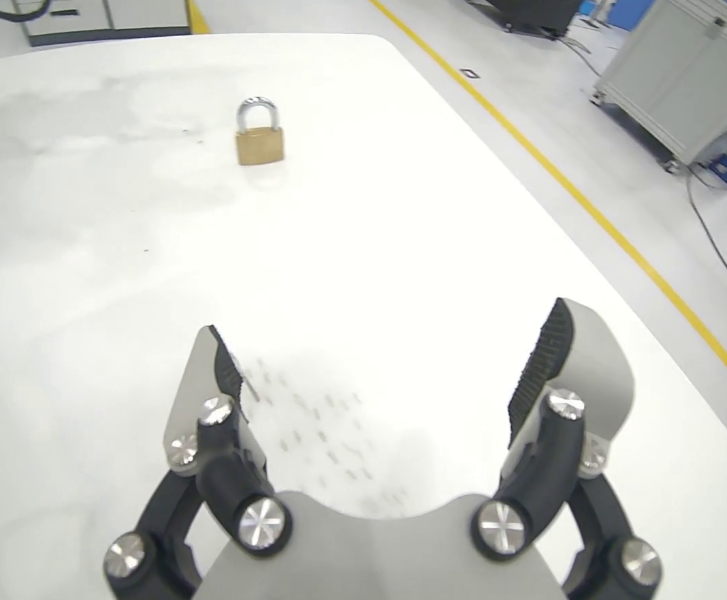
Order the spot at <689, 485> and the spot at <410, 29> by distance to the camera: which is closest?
the spot at <689, 485>

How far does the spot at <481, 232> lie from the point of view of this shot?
around 343 millimetres

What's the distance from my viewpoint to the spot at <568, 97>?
around 2410 millimetres

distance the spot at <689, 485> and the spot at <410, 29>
around 3145 millimetres

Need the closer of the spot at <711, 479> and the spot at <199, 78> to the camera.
the spot at <711, 479>

